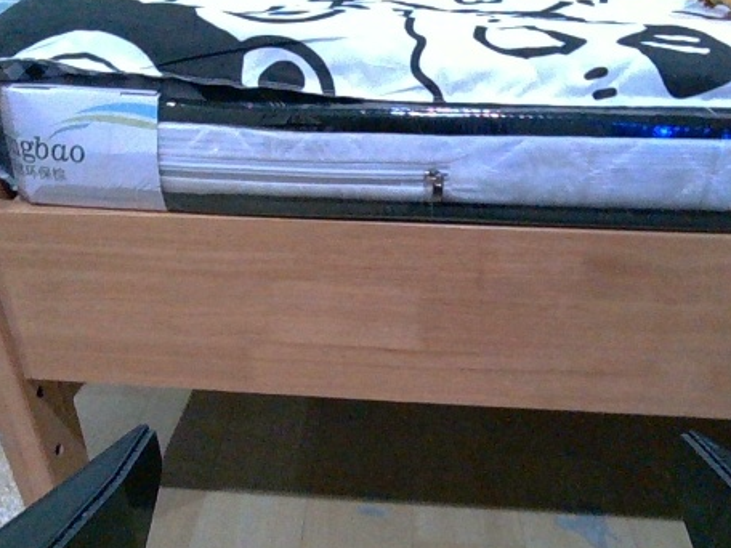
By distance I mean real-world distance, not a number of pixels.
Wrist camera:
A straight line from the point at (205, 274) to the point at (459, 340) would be 8 inches long.
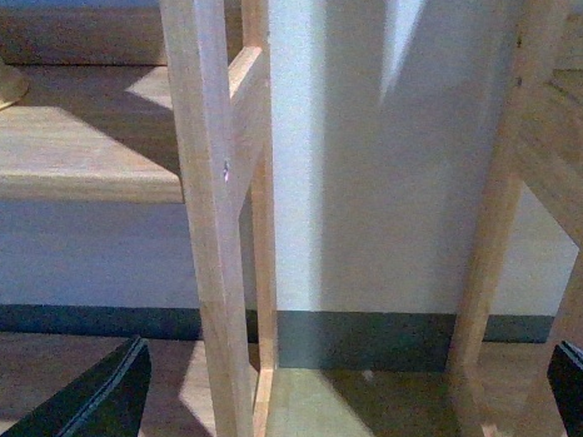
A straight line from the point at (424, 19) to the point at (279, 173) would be 9 inches long.
